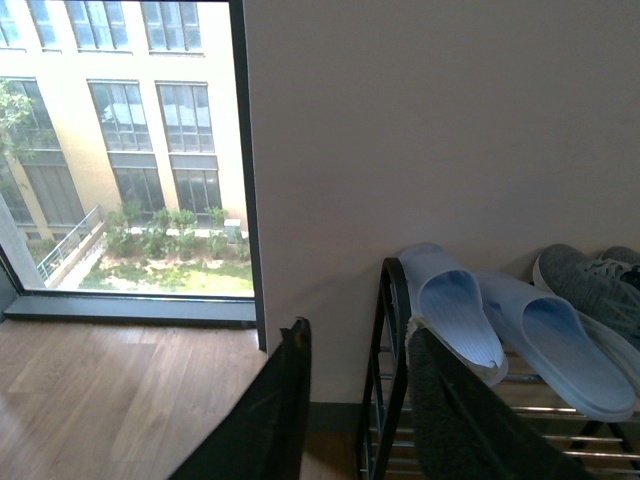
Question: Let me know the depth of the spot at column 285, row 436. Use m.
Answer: 0.071 meters from the camera.

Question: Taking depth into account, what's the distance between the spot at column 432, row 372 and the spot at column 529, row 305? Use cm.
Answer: Just about 50.3 centimeters.

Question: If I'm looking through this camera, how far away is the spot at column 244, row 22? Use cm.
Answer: 43.2 centimeters from the camera.

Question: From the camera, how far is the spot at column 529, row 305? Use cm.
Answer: 51.4 centimeters.

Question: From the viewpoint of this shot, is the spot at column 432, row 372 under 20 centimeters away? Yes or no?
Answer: yes

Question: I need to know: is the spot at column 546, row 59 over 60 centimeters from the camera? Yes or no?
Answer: no

